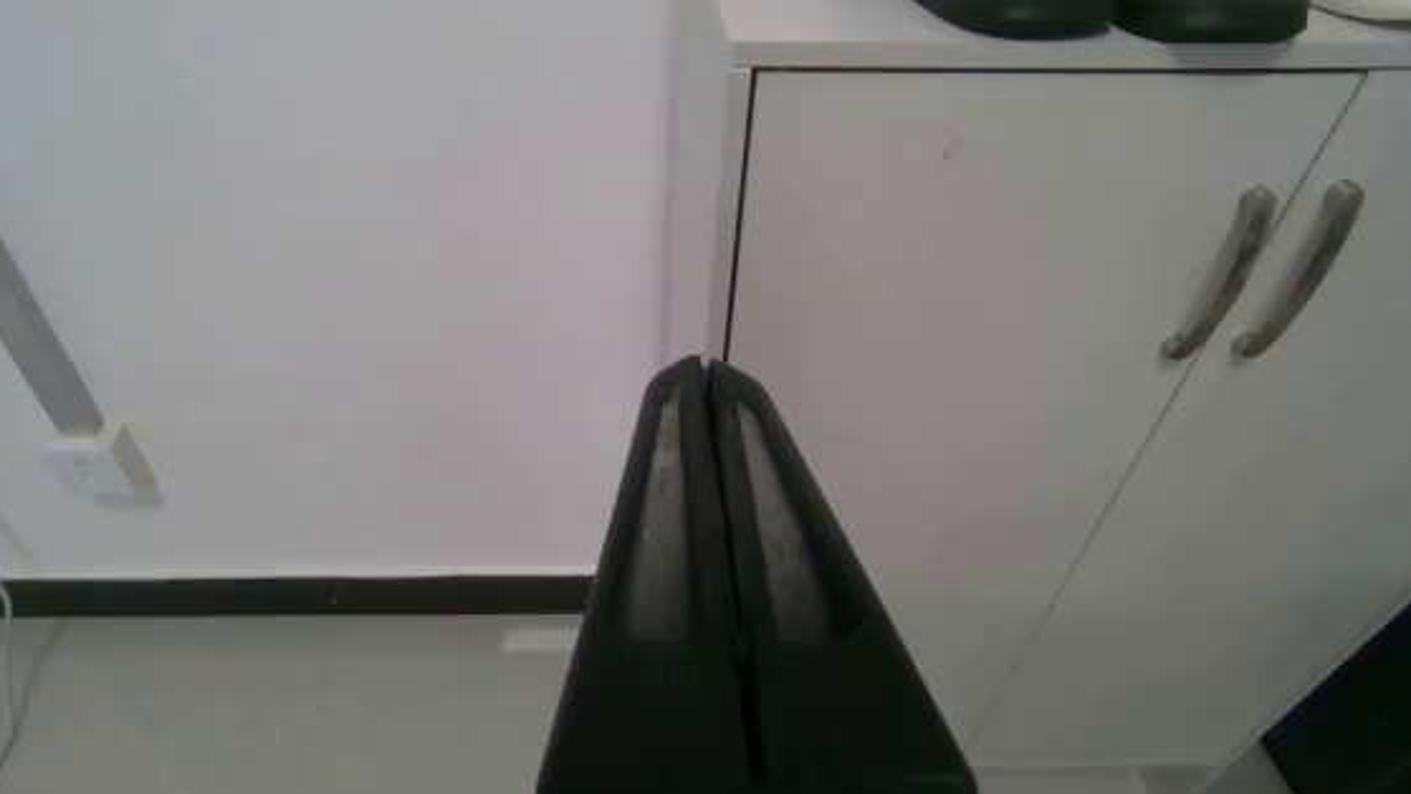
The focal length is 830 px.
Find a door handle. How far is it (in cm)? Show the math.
Position in the image: (1343, 195)
Endpoints: (1248, 358), (1357, 185)
Size in the image = √((1357 − 1248)² + (358 − 185)²) = 204 px
Physical size ≈ 7.4 cm
Distance from the camera = focal length × physical size / size in the image = 830 × 7.4 / 204 = 30.1 cm
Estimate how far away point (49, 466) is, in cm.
67.4
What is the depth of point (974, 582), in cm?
44.1
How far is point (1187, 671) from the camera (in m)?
0.519
